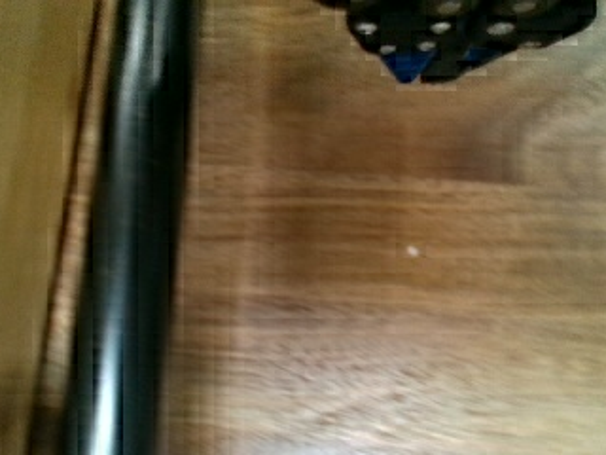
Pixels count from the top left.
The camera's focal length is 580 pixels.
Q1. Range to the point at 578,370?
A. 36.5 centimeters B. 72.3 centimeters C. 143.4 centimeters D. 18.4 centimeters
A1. D

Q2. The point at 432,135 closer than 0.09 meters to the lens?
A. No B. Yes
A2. A

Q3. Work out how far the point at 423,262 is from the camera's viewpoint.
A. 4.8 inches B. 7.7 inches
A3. B

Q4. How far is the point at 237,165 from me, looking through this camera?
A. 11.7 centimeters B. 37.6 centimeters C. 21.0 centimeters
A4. C

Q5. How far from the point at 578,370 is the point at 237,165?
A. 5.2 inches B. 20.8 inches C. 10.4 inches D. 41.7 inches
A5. A

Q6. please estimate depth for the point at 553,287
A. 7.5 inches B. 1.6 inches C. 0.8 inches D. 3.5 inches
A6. A

